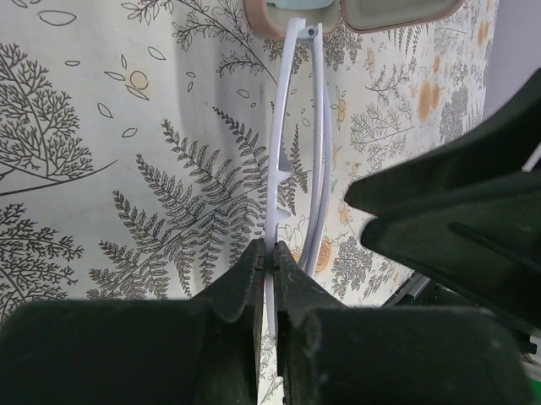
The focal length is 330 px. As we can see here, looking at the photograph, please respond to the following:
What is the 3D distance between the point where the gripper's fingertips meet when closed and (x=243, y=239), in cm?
4.7

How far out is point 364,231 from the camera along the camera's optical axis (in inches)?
5.35

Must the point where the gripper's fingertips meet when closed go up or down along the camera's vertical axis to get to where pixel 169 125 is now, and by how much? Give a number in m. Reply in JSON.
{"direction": "up", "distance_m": 0.055}

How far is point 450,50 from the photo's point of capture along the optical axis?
43.8 centimetres

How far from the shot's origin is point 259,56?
0.590ft

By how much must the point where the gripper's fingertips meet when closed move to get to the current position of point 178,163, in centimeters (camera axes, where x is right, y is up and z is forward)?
(-4.1, 3.9, 0.4)

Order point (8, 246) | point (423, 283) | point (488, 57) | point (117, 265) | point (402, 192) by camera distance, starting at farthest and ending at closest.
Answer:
1. point (488, 57)
2. point (423, 283)
3. point (402, 192)
4. point (117, 265)
5. point (8, 246)

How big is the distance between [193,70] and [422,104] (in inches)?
12.74

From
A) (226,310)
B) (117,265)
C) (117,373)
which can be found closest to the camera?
(117,373)

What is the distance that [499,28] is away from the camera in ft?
2.074

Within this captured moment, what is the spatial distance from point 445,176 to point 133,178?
0.152 m

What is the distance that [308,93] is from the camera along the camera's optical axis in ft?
0.719

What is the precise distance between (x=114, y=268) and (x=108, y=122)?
0.196 ft

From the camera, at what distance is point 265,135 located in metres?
0.194

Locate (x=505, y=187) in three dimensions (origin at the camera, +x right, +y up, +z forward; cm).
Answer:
(8.5, 0.7, 11.9)

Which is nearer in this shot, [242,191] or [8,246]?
[8,246]

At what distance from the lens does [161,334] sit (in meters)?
0.037

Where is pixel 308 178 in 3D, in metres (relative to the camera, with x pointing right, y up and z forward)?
(0.026, 0.019, 0.235)

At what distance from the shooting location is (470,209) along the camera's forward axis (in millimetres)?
123

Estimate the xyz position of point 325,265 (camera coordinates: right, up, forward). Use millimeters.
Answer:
(44, -50, 273)

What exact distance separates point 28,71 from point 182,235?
8.8 cm

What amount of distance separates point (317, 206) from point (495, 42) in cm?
71.3

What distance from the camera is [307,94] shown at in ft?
0.714

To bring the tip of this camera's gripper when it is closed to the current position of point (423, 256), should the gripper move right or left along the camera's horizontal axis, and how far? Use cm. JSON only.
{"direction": "right", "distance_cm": 6.4}

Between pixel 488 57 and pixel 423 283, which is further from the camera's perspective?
pixel 488 57

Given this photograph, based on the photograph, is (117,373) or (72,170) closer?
(117,373)
